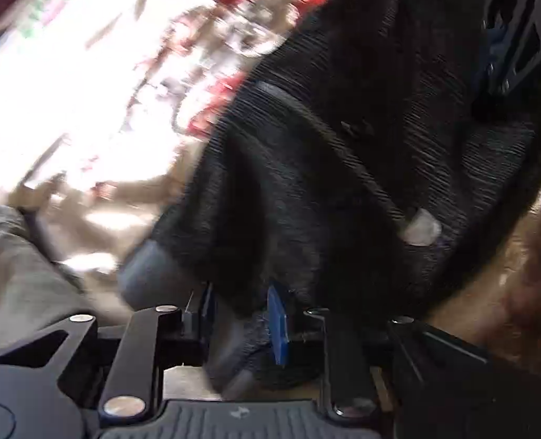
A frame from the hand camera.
From where the picture was taken, the spot at pixel 343,372 is about 73 mm away.
Depth-wise, of the spot at pixel 443,274 and the spot at pixel 105,225, the nearer is the spot at pixel 443,274.
In this image, the depth of the spot at pixel 174,68 is roughly 341 mm.
Looking through the camera, the spot at pixel 102,169 is about 317 mm away.
The camera is separated from the spot at pixel 252,418 by 60 mm.
The range from the camera to the spot at pixel 60,433 is 49 mm.
